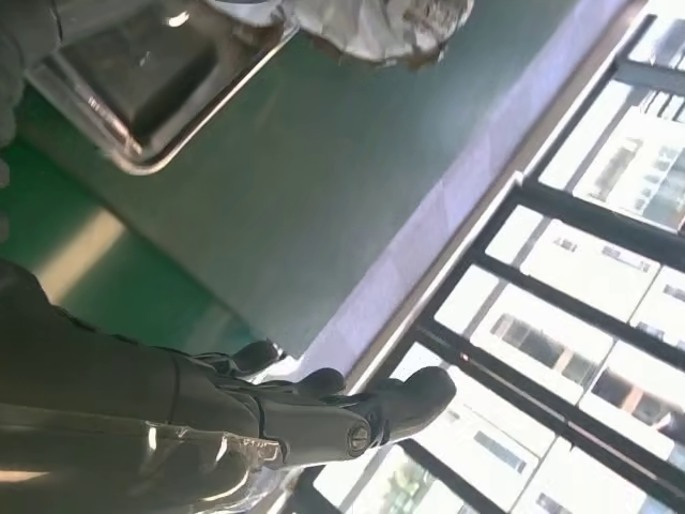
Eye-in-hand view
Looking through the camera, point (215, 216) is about 34.6 cm away.
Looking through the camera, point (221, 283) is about 38.3 cm away.
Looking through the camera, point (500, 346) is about 254.6 cm away.
